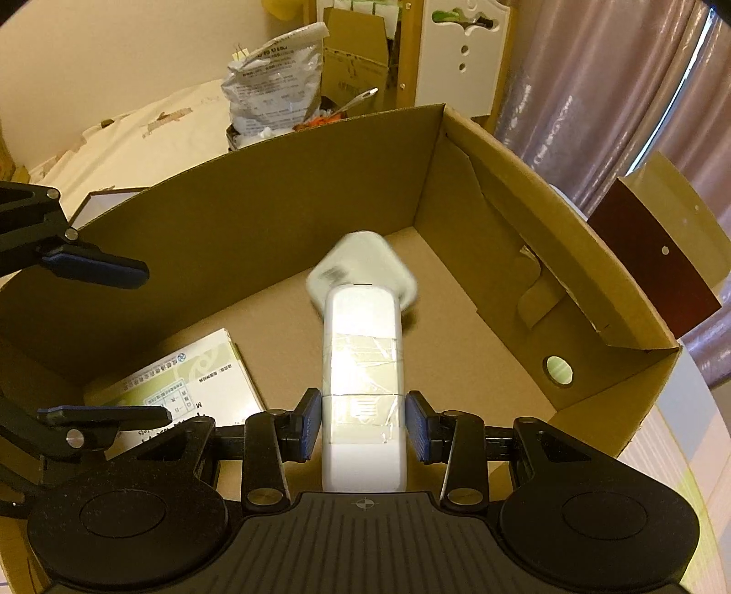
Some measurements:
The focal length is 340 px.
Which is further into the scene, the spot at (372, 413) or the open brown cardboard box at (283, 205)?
The open brown cardboard box at (283, 205)
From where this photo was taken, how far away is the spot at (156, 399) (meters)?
0.187 meters
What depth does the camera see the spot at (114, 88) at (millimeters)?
783 millimeters
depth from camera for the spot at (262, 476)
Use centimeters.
6.2 centimeters
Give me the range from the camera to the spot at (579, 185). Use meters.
1.047 meters
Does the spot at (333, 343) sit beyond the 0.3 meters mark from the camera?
No
